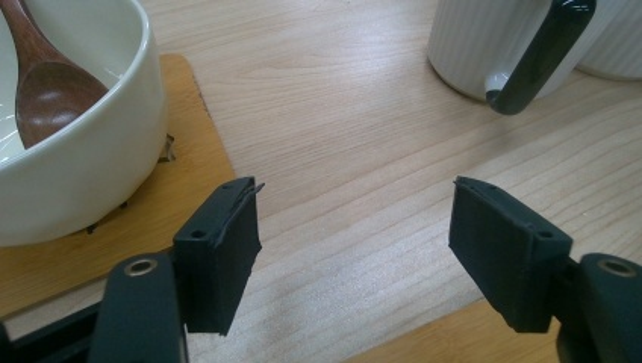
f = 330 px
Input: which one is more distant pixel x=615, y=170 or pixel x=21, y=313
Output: pixel x=615, y=170
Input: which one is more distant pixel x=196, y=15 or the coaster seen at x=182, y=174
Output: pixel x=196, y=15
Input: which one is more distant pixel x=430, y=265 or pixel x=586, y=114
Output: pixel x=586, y=114
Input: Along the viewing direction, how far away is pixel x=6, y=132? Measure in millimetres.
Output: 159
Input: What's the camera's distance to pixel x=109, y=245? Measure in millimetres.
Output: 144
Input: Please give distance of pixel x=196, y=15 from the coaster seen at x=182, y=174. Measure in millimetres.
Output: 155
